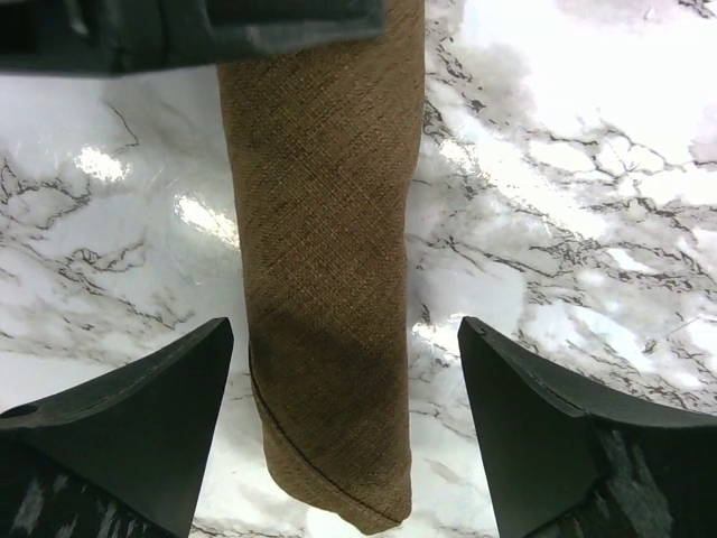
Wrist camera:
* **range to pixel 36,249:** 161 millimetres.
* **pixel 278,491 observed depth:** 196 millimetres.
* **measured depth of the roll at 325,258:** 123 millimetres.
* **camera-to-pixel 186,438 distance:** 111 millimetres.
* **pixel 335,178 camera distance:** 117 millimetres.
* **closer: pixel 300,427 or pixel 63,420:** Pixel 63,420.
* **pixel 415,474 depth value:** 194 millimetres.
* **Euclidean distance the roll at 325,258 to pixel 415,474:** 122 millimetres.
